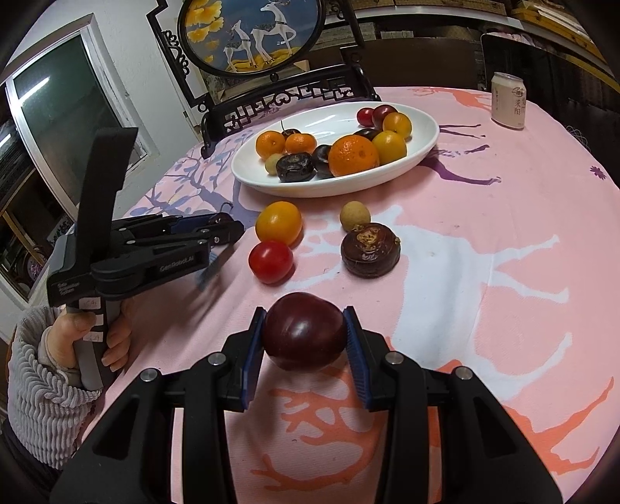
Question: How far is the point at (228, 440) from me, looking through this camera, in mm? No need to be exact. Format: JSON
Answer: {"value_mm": 103}

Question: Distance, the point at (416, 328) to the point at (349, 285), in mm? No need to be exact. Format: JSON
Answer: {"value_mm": 54}

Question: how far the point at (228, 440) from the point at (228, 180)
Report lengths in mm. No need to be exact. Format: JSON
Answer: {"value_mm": 315}

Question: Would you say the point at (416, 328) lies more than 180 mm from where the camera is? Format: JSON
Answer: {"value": false}

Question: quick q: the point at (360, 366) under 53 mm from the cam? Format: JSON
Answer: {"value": false}

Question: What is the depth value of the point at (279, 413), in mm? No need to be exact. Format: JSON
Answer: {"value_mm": 110}

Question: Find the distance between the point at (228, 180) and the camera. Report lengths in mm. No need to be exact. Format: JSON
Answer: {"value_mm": 322}

